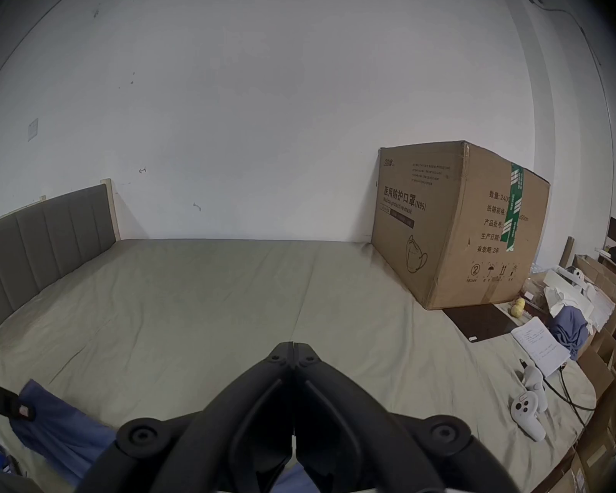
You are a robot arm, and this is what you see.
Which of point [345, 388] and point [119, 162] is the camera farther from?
point [119, 162]
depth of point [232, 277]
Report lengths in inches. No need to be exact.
28 inches
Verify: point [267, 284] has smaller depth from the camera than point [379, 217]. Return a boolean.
true
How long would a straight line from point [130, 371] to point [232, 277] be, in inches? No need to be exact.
18 inches
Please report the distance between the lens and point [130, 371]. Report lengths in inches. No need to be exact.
12 inches
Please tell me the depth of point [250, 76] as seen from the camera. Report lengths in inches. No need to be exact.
32 inches
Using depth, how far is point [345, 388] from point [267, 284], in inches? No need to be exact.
25 inches
